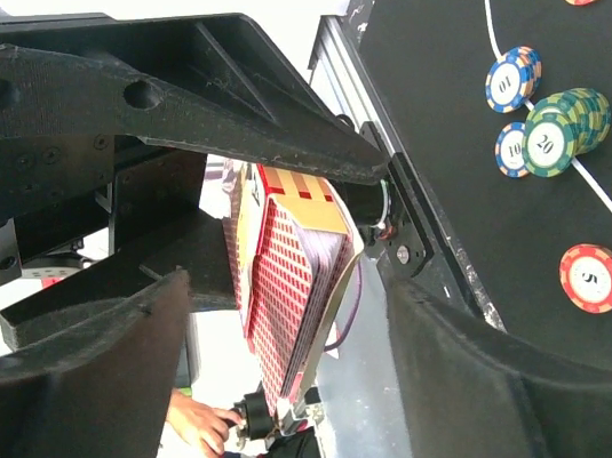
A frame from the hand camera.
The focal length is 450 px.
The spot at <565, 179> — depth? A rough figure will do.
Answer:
About 30 centimetres
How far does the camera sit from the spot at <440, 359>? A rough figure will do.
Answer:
About 9 centimetres
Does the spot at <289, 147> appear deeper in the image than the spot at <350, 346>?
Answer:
Nope
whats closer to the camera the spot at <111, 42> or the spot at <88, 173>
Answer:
The spot at <111, 42>
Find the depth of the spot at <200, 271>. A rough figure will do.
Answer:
About 19 centimetres
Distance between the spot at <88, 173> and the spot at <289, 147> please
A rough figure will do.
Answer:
About 7 centimetres
